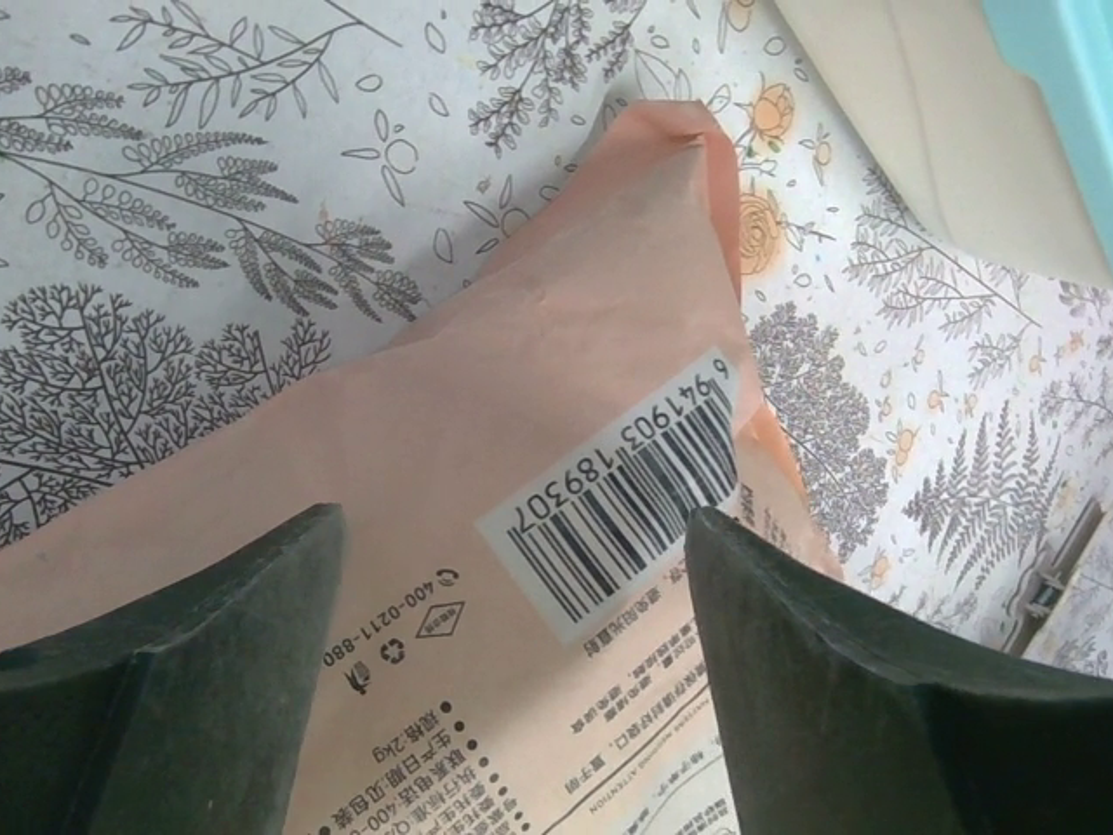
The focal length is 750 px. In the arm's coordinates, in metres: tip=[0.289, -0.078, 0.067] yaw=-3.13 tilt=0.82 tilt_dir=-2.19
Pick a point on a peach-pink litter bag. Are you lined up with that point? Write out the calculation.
Peach-pink litter bag: pixel (510, 444)
Spot straight below the gripper: (511, 516)
Offset right in the image: about 0.004 m
Offset up in the image: about 0.012 m
Image right, in the arm's axes = (cos(yaw), sin(yaw)) = (cos(-3.13), sin(-3.13)) = (-1.000, -0.012)
Image up, in the arm's axes = (-sin(yaw), cos(yaw)) = (0.012, -1.000)
Move = offset right * image right + offset up * image up = 0.004 * (-1.000, -0.012) + 0.012 * (0.012, -1.000) = (-0.004, -0.012) m
New position = tip + move = (0.289, -0.078) + (-0.004, -0.012) = (0.285, -0.090) m
Length of the move = sqrt((-0.004)^2 + (-0.012)^2) = 0.013 m
Lined up (within 0.02 m)? 0.013 < 0.02, so yes
